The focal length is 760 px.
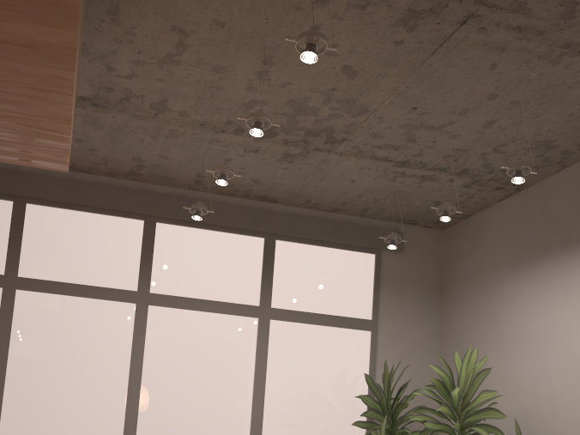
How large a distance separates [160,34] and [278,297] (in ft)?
9.36

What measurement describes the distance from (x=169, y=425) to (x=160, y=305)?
3.17 ft

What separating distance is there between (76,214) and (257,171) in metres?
1.49

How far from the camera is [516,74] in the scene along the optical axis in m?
4.25

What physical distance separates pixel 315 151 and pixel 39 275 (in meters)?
2.34

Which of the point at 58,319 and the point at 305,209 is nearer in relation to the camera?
the point at 58,319

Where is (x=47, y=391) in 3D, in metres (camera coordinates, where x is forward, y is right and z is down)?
(5.59, -1.85, 1.32)

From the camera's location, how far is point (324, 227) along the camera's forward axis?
6.61m

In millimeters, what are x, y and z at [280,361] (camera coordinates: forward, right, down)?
(6218, -73, 1194)

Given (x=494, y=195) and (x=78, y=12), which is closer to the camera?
(x=78, y=12)

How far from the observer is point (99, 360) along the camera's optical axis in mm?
5770

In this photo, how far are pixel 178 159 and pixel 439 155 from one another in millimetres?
1891

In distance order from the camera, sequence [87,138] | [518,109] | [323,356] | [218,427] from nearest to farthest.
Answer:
1. [518,109]
2. [87,138]
3. [218,427]
4. [323,356]

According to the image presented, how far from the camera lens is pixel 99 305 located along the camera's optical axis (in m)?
5.89

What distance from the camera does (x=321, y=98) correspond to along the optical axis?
465cm

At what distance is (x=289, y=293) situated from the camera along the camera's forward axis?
6.40 metres

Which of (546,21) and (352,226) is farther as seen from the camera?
(352,226)

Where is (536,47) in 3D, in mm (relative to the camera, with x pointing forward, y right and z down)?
(3986, 1221, -827)

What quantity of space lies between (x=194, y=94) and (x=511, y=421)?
10.6 feet

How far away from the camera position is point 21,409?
5.50 meters

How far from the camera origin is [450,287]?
6.69 metres

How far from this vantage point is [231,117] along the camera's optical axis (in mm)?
4881

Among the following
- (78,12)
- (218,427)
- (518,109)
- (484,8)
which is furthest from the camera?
(218,427)
